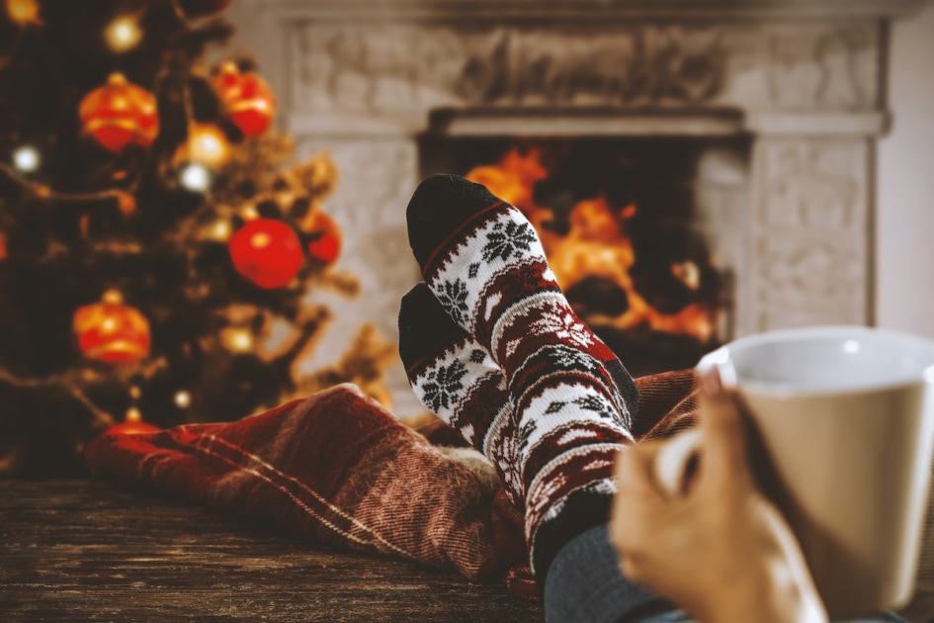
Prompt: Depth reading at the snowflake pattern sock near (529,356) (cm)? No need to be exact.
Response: It's 92 centimetres away.

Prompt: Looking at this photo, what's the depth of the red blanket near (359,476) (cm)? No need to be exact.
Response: Roughly 100 centimetres from the viewpoint.

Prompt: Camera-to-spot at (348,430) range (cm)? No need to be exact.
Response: Depth: 103 centimetres.

